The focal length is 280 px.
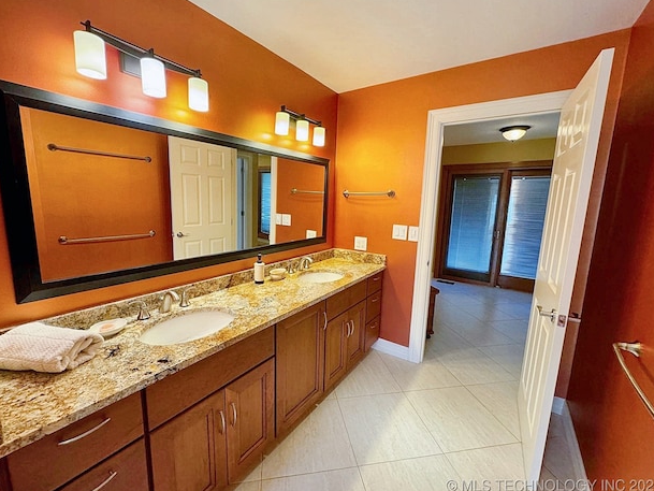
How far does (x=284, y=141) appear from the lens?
2.15 meters

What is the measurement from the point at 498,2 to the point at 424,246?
1.57 metres

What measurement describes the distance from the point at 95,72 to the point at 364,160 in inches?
78.2

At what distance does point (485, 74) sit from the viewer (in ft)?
6.63

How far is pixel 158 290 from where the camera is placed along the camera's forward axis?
57.2 inches

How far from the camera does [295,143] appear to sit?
2.27m

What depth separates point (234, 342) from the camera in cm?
117

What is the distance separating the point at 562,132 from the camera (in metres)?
1.74

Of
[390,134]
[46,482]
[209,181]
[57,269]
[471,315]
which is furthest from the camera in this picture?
[471,315]

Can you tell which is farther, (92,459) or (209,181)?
(209,181)

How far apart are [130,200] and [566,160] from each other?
226 cm

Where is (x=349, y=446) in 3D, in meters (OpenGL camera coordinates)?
(0.13, -1.18, -1.66)

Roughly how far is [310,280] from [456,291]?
3.31 metres

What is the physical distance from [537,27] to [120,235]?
2.54 metres

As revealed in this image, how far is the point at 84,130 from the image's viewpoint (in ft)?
3.79

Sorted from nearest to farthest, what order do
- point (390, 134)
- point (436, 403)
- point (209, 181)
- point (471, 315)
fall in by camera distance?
1. point (209, 181)
2. point (436, 403)
3. point (390, 134)
4. point (471, 315)

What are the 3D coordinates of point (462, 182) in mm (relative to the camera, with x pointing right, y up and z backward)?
(2434, 1146, -5067)

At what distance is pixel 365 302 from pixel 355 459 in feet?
3.55

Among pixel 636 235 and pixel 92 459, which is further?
pixel 636 235

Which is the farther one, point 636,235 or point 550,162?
point 550,162

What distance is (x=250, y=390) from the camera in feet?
4.39

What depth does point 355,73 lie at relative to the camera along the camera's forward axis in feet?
7.38

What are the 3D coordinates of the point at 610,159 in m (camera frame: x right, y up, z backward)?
(1.68, 0.51, -1.69)
